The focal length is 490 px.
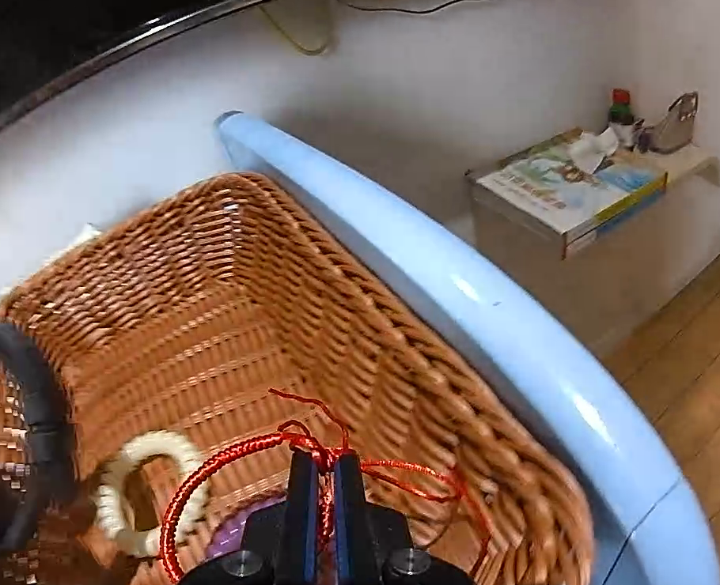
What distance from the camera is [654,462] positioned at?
10.5cm

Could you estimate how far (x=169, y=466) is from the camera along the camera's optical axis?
18.8cm

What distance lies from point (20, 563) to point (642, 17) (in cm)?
93.0

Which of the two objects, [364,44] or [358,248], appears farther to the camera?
[364,44]

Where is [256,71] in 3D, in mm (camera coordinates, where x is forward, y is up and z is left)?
(408, 206, 91)

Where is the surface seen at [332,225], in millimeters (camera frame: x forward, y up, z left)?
(214, 30, 12)

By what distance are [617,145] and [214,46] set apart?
534 millimetres

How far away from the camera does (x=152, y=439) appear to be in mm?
191

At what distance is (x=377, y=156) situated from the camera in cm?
52.0

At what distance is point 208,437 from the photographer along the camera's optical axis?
0.679ft

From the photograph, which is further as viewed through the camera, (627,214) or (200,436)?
(627,214)

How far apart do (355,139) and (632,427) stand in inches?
17.20

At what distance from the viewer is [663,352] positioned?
1060mm

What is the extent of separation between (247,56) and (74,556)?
0.405 metres

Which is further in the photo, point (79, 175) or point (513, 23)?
point (513, 23)

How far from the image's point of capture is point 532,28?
1.709ft

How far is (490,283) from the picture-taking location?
150 mm

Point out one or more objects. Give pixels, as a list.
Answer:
- cream beaded bracelet (147, 490)
- red cord bracelet (250, 458)
